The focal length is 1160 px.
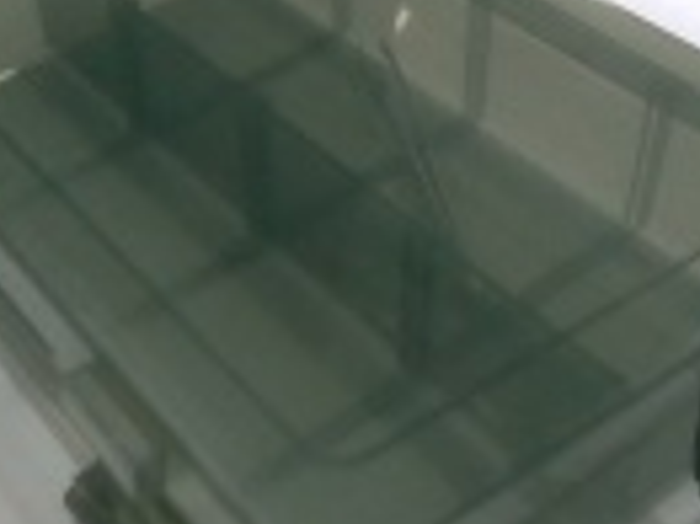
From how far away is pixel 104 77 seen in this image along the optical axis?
0.929 ft

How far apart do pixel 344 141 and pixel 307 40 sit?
0.043 meters

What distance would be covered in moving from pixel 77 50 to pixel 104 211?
0.168 ft

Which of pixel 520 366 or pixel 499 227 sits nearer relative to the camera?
pixel 520 366

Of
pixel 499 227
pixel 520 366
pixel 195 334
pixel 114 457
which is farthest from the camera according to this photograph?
pixel 499 227

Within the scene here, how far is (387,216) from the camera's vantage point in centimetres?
21.8

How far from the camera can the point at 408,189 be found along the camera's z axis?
10.55 inches

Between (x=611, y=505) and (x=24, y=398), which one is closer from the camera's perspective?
(x=611, y=505)

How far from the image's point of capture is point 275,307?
242mm

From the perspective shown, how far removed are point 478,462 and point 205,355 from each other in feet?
0.188

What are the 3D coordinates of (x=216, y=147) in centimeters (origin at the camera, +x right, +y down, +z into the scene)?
(-3.0, -2.5, 25.5)

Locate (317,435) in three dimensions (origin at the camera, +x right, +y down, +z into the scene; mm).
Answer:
(-7, 33, 221)

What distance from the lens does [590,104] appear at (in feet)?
0.850

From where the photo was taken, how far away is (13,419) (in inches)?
8.84

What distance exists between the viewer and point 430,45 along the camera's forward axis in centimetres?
29.0

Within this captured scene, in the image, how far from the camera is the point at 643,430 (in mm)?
174

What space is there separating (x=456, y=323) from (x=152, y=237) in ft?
0.249
